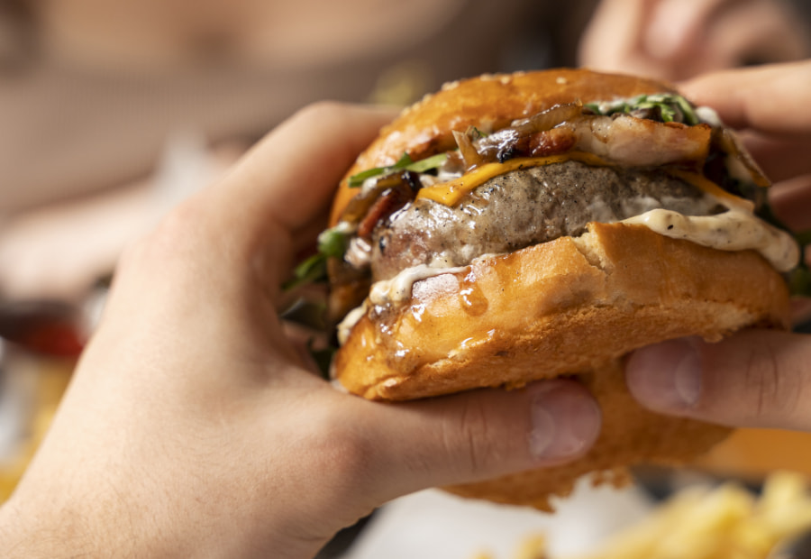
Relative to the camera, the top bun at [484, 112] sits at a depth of 21.0 cm.
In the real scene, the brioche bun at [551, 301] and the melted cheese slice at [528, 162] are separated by 3.4 cm, point to point.
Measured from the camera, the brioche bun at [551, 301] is 18.9 cm away.
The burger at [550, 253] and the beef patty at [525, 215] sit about 1.3 cm from each other.
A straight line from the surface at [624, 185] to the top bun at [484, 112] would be 3.7 cm long.
